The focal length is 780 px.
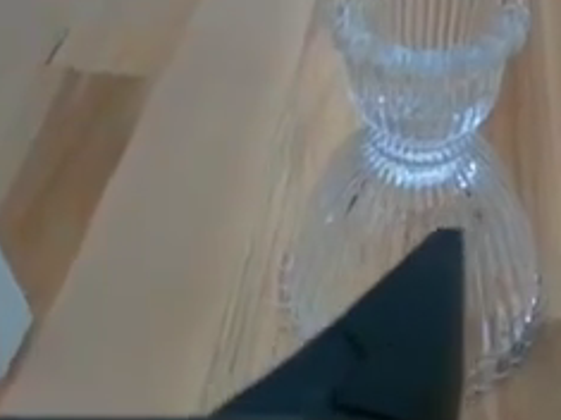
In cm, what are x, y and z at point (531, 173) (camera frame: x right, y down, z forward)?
(7.9, -1.1, 23.7)

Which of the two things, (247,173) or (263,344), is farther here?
(247,173)

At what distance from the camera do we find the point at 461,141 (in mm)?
152

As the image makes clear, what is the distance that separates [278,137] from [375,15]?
11.0cm

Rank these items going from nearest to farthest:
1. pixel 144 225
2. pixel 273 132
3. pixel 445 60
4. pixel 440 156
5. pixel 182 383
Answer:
pixel 445 60
pixel 440 156
pixel 182 383
pixel 144 225
pixel 273 132

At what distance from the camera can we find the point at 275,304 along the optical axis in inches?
8.51

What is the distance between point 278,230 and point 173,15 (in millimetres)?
117

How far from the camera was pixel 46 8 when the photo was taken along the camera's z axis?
0.316 meters

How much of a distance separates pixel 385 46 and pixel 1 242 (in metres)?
0.145

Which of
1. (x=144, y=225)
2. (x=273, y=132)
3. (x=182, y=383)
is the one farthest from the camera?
(x=273, y=132)

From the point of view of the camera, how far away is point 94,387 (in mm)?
206

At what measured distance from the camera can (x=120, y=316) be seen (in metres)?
0.219

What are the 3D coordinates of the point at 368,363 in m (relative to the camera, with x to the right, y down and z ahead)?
(0.008, 0.013, 0.069)

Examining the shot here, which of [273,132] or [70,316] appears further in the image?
[273,132]

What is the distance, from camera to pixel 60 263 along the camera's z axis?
0.233 metres

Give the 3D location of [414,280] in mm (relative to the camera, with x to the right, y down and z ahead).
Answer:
(15, 8, 87)

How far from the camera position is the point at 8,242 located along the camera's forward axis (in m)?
0.240

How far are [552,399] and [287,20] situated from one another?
0.580ft

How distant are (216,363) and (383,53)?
0.335ft

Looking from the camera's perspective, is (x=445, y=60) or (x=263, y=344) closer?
(x=445, y=60)

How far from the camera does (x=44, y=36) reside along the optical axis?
0.304 metres

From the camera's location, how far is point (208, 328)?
0.701 feet

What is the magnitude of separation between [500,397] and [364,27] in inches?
3.96
